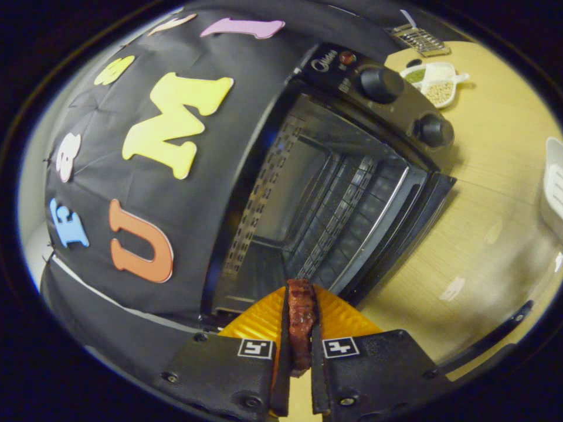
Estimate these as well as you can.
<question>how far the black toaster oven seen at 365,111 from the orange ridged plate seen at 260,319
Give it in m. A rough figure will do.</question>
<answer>0.17 m.</answer>
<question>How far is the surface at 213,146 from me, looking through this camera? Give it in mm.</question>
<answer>467 mm.</answer>
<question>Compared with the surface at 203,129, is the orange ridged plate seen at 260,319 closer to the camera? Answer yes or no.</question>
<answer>Yes.</answer>
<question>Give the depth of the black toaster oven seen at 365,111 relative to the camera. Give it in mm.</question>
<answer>112 mm.</answer>
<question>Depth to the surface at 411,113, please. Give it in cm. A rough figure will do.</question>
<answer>11 cm.</answer>
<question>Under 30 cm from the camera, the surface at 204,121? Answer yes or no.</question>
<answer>No.</answer>
